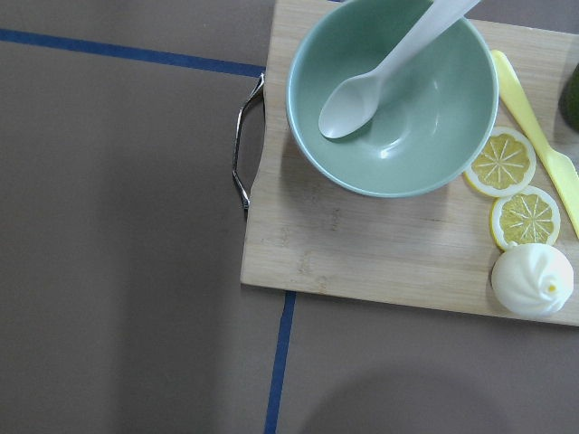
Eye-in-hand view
Query: The point at 184,340: more than 10 inches from the lens or not?
Result: yes
Query: How far is the point at 207,290 from me, looking through this camera?
Result: About 13.9 inches.
Query: From this vantage point, how far off is the point at 525,155?
Result: It's roughly 13.7 inches from the lens.
Query: What's the depth to the point at 536,212?
Result: Somewhere near 13.7 inches.
Query: Tell me the distance from the camera to the point at 149,157.
Result: 13.9 inches, roughly.
